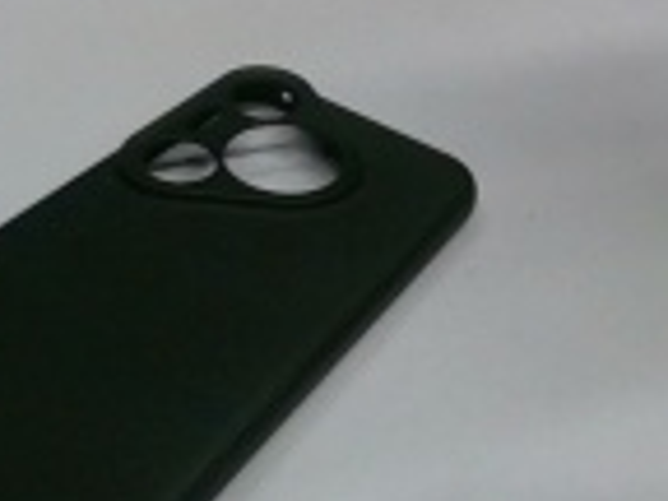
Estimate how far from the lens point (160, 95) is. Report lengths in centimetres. around 28.0 centimetres
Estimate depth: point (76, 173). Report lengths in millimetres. around 249 millimetres
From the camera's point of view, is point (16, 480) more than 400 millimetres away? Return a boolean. false
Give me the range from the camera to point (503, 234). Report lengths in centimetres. around 25.1 centimetres
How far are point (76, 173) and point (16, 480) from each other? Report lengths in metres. around 0.097 metres
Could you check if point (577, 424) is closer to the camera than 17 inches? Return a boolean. true
